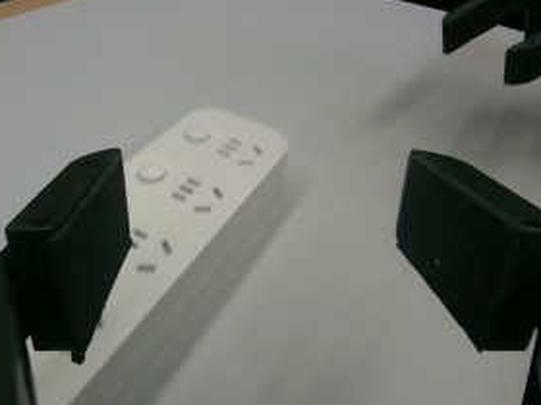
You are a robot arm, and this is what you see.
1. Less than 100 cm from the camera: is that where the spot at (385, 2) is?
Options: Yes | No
Yes
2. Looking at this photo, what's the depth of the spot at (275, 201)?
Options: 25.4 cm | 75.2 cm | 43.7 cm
25.4 cm
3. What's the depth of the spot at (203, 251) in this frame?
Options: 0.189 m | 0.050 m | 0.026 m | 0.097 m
0.189 m
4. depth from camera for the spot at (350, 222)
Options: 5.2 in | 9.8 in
9.8 in
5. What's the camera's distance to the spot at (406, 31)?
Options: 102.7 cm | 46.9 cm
46.9 cm
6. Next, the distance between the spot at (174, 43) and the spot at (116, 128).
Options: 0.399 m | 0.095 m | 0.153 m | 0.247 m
0.153 m
